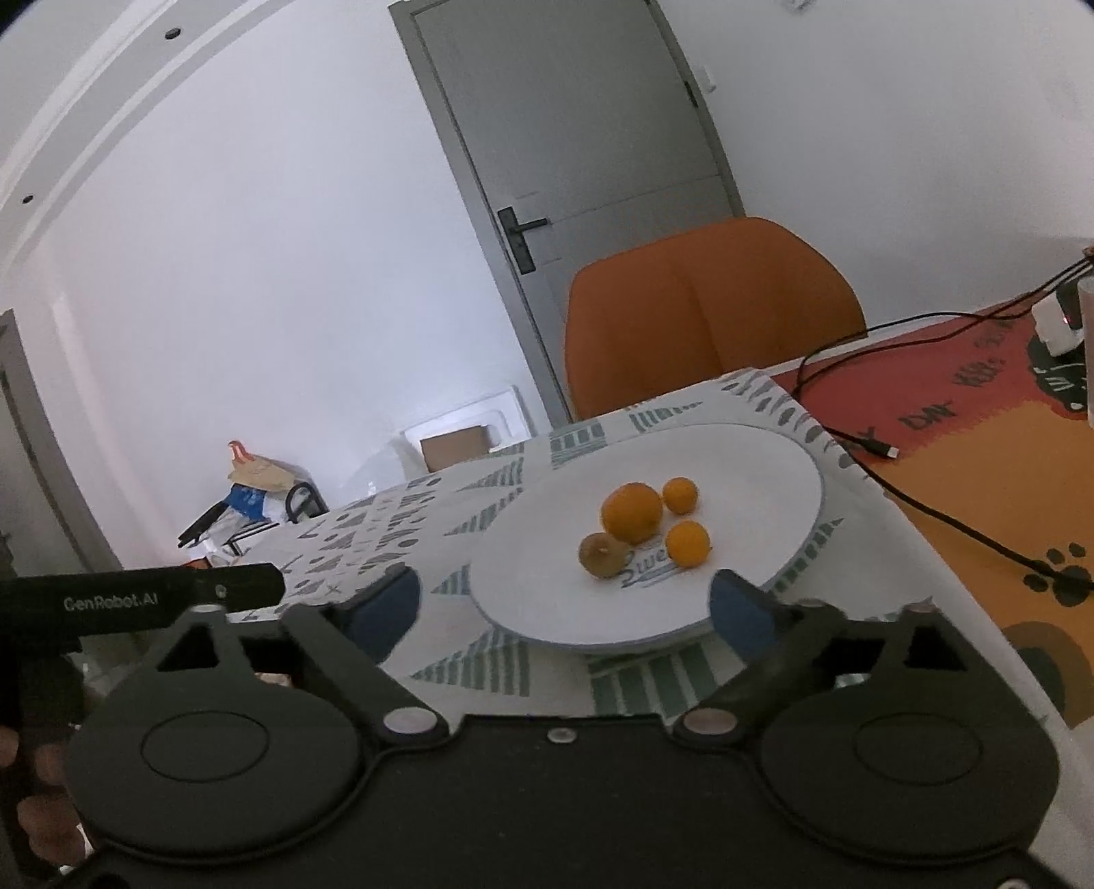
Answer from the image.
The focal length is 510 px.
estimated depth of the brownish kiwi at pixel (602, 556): 28.3 centimeters
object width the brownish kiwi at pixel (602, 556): 3.0 centimeters
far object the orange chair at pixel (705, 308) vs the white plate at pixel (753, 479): the orange chair
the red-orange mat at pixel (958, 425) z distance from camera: 29.4 centimeters
